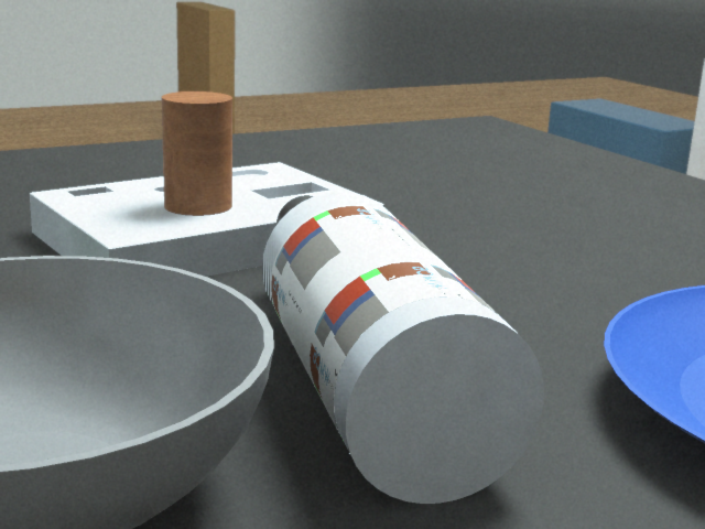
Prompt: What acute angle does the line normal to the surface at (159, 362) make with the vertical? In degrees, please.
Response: 50 degrees

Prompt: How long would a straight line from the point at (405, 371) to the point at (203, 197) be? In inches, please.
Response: 10 inches

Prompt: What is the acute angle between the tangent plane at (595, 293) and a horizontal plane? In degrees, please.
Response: 0 degrees

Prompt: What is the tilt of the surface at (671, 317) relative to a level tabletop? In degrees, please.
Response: 30 degrees

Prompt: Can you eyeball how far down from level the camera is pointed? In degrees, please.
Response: 19 degrees

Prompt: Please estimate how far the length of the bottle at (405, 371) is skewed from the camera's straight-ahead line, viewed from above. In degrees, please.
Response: 16 degrees

